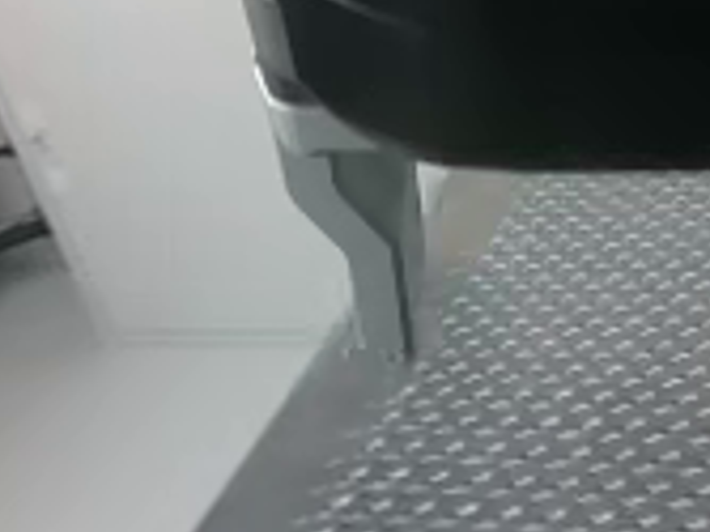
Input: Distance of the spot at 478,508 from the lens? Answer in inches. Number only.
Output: 21.5
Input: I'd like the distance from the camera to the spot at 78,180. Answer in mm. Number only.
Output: 1971
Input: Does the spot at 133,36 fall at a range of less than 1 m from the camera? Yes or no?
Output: No
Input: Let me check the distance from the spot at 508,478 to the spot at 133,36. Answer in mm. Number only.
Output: 1324
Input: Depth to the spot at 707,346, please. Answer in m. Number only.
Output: 0.597
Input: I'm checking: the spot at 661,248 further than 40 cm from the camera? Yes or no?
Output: Yes
